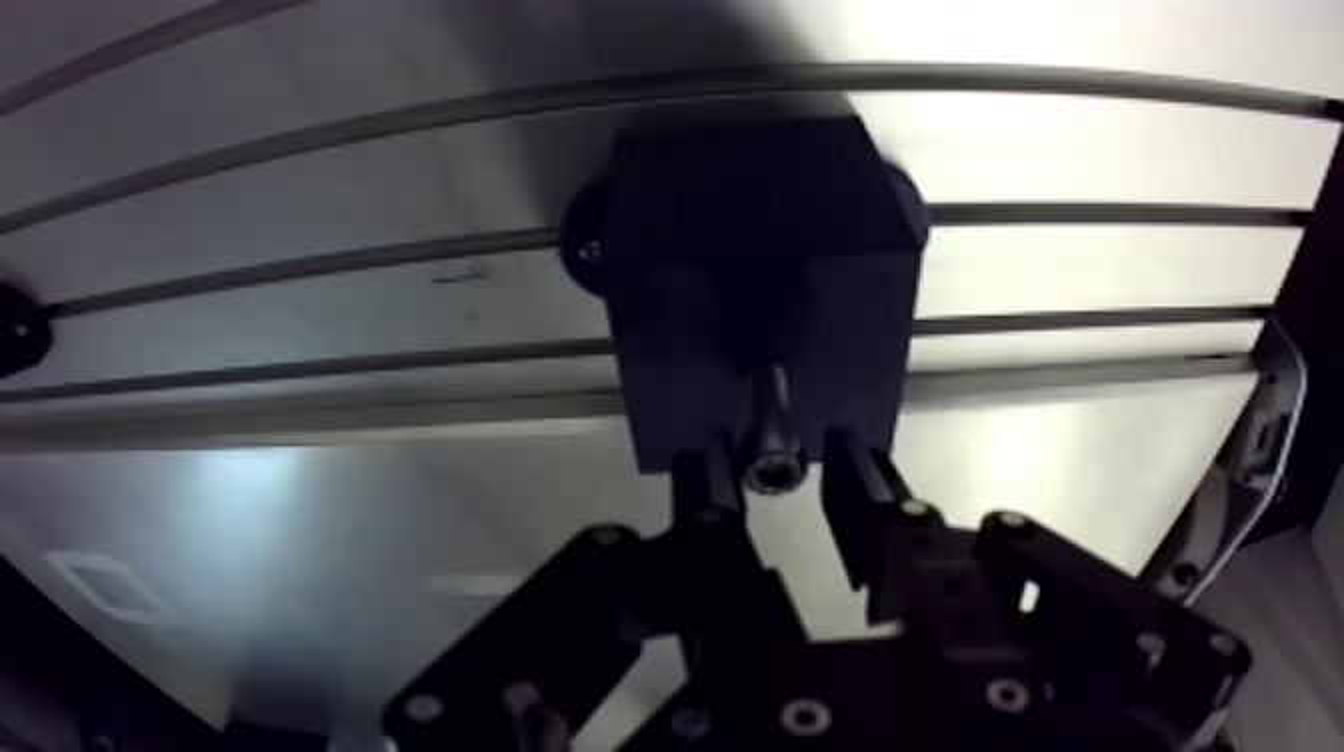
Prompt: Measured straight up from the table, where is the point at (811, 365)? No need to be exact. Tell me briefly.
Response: The point at (811, 365) is 7 cm above the table.

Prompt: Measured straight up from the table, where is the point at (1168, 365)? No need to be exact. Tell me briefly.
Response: Relative to the table, the height of the point at (1168, 365) is 0 cm.

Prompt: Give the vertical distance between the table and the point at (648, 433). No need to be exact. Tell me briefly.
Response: The point at (648, 433) is 7 cm above the table.

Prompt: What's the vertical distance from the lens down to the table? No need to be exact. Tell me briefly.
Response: The lens's height over the table is 21 cm.

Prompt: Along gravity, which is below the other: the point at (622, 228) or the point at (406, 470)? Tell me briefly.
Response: Of the point at (622, 228) and the point at (406, 470), the point at (406, 470) is lower.

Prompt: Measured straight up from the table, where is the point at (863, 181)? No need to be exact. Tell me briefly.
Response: The point at (863, 181) is 4 cm above the table.

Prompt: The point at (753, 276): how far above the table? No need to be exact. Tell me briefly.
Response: Relative to the table, the height of the point at (753, 276) is 7 cm.

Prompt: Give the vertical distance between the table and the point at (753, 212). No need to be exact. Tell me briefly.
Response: Relative to the table, the height of the point at (753, 212) is 5 cm.

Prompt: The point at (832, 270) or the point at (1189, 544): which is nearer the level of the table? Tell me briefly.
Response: Of the point at (832, 270) and the point at (1189, 544), the point at (1189, 544) is lower.

